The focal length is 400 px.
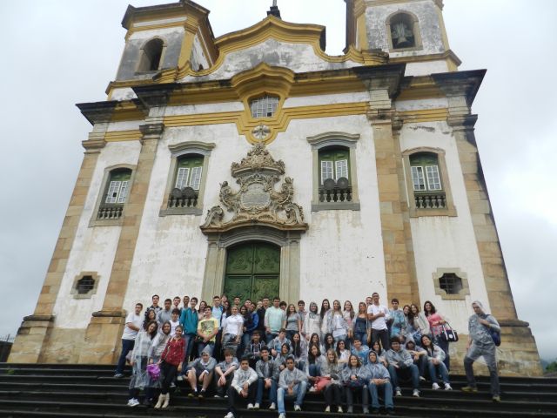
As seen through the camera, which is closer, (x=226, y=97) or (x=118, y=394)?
(x=118, y=394)

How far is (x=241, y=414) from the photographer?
5766 millimetres

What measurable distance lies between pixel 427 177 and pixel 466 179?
96 centimetres

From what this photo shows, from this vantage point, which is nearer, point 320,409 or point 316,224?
point 320,409

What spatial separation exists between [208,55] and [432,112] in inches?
399

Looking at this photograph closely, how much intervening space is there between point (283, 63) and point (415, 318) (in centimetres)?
906

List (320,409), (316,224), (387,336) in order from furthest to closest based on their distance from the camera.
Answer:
(316,224), (387,336), (320,409)

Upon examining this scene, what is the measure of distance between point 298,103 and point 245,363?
8.25 meters

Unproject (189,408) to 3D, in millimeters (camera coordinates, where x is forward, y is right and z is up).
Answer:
(5875, -1303, -2918)

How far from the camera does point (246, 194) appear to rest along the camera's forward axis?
1086 centimetres

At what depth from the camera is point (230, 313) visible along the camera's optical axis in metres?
7.82

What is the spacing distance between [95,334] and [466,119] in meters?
11.3

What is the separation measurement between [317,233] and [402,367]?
4.18 meters

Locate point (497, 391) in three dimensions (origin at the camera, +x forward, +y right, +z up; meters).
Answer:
(6.04, 3.29, -2.74)

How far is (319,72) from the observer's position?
1197 cm

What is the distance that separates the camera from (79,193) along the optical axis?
12406 mm

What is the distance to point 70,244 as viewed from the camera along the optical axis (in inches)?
455

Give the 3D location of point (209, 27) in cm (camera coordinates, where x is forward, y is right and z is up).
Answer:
(1695, -292, 765)

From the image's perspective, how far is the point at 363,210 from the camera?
1019 cm

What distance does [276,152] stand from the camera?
37.6 feet

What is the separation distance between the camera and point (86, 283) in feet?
36.0

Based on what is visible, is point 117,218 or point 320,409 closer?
point 320,409

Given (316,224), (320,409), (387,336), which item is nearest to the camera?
(320,409)
